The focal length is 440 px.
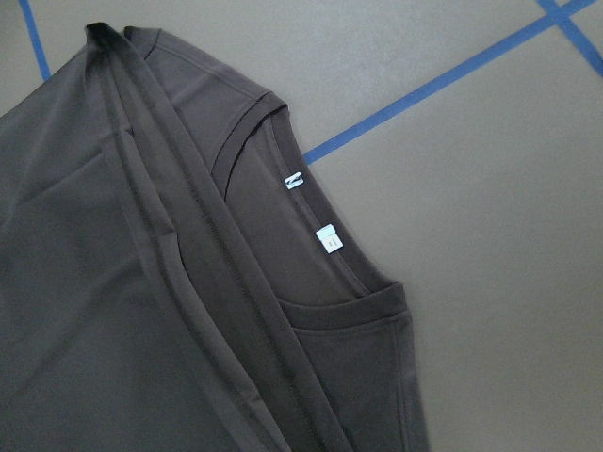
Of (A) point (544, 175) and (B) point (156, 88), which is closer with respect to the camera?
(A) point (544, 175)

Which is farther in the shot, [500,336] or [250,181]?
[250,181]

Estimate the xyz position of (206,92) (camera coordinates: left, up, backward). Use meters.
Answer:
(0.082, 0.113, -0.374)

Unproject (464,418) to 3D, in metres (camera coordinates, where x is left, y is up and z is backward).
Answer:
(-0.099, -0.119, -0.267)

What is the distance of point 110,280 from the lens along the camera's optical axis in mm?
354

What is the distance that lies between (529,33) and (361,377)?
0.884 ft

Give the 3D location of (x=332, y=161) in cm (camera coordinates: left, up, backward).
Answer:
(-2.2, 4.8, -33.0)

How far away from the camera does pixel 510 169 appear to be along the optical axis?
0.965ft

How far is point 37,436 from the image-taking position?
340mm

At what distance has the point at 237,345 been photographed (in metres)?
0.31

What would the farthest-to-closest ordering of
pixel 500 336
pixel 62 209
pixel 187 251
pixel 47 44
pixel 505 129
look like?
pixel 47 44 > pixel 62 209 > pixel 187 251 > pixel 505 129 > pixel 500 336

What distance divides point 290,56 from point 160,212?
168mm

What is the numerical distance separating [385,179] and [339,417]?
0.17 m

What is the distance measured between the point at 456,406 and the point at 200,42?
35.3 centimetres

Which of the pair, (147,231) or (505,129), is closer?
(505,129)

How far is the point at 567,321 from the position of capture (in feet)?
0.87

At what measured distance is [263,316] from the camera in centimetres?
31.3

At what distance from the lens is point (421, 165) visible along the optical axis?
1.020 ft

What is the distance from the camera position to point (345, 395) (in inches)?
11.30

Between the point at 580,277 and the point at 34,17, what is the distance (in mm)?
550

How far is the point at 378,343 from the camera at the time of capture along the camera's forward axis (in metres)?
0.29

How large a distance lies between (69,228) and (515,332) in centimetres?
35.7

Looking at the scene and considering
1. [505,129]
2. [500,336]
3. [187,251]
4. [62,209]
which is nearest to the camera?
[500,336]
